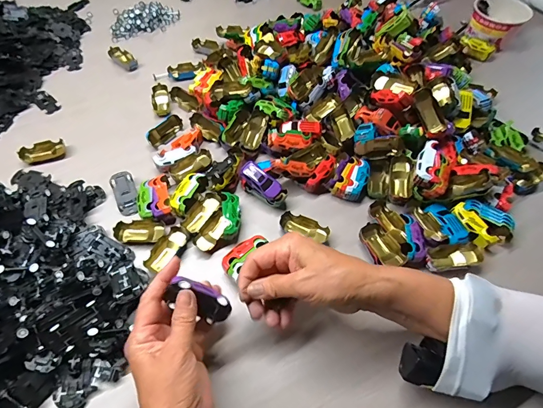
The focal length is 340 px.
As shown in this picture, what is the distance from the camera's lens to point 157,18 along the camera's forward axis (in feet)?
2.33

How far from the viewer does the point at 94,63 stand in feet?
2.10

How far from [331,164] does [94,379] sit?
0.38 m

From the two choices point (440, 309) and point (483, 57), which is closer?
point (440, 309)

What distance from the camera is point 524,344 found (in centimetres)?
30.9

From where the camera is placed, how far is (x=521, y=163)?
497 millimetres

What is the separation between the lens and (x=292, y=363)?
1.203ft

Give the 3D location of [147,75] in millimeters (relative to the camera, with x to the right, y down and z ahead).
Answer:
(-229, -236, 624)

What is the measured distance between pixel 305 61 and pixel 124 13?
40.0cm

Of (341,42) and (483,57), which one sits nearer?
(341,42)

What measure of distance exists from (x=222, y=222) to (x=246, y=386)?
0.651 feet

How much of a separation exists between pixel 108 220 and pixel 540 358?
48.4 cm

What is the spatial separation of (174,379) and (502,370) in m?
0.29

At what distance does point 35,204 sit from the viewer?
0.43 metres

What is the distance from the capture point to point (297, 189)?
0.49m

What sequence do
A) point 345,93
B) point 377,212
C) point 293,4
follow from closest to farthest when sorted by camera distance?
point 377,212 < point 345,93 < point 293,4

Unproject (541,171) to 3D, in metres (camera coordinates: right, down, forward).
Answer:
(0.374, -0.045, 0.499)

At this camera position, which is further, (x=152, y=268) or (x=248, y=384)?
(x=152, y=268)

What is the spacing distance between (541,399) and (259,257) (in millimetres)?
301

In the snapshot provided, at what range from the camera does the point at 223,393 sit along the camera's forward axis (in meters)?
0.34

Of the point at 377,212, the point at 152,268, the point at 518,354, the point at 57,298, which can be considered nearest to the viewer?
the point at 518,354

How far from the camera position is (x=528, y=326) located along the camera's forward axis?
306 millimetres

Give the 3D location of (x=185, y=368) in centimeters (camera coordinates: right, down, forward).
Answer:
(-7.0, 13.3, 27.5)
